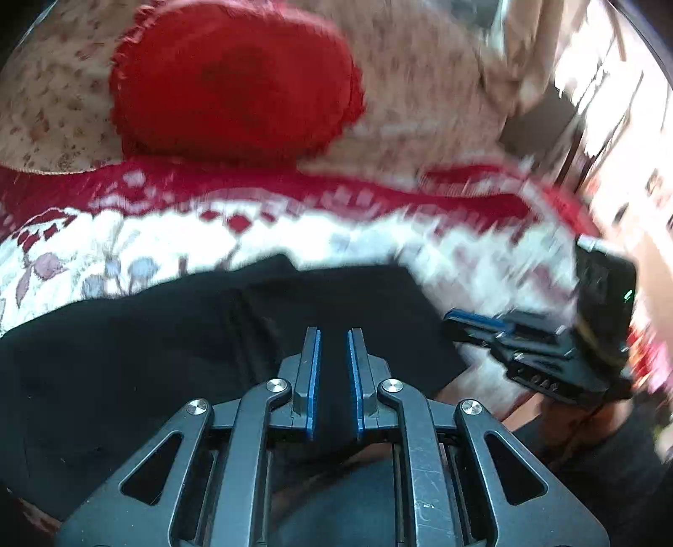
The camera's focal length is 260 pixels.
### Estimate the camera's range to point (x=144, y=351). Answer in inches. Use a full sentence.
The distance between the lens and point (x=144, y=351) is 4.8 in.

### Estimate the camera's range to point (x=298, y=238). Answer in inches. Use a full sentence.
The distance between the lens and point (x=298, y=238) is 9.9 in.

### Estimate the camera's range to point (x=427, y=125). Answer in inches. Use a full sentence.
The distance between the lens and point (x=427, y=125) is 22.2 in.

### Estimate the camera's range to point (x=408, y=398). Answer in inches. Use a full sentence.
The distance between the lens and point (x=408, y=398) is 2.8 in.

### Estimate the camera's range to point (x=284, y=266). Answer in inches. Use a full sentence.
The distance between the lens and point (x=284, y=266) is 7.5 in.

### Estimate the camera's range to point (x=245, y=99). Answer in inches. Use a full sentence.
The distance between the lens and point (x=245, y=99) is 11.2 in.

